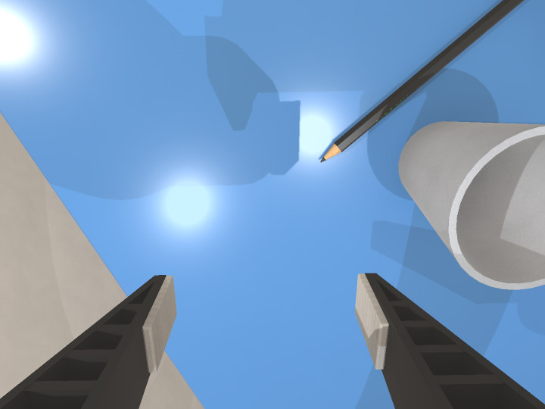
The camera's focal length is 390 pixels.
1. how far away is the spot at pixel column 43, row 313 from the camera in this shot
In centimeters, please.
The spot at pixel column 43, row 313 sits about 57.2 cm away.
2. Tell me the distance from the viewpoint to the pencil at pixel column 422, row 76. In centimeters, please.
Maybe 20.0 cm.
3. Depth of the cup at pixel column 490, row 201 from the viewer? In centimeters, please.
Maybe 20.6 cm.
4. Guess how far the spot at pixel column 63, row 179 is from the lens. In centimeters, please.
Roughly 21.5 cm.
5. Depth to the spot at pixel column 139, row 51, please. In centimeters, please.
Its depth is about 19.5 cm.
